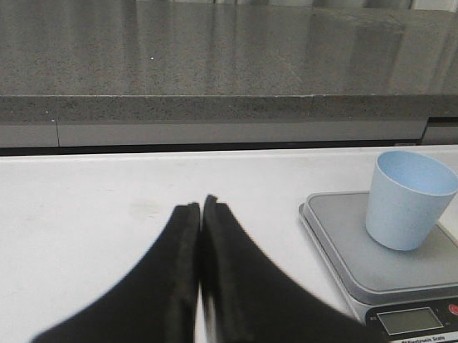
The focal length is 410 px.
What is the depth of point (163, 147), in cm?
62.1
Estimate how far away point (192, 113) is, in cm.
58.9
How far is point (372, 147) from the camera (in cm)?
67.0
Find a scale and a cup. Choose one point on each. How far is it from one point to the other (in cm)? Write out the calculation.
Scale: pixel (407, 295), depth ≈ 37.4 cm
Cup: pixel (414, 200), depth ≈ 36.7 cm
Offset in the image plane ≈ 8.7 cm
Depth offset = 37.4 - 36.7 = 0.7 cm
Total distance = sqrt(offset in the image plane^2 + depth offset^2) = sqrt(8.7^2 + 0.7^2) = 8.7 cm
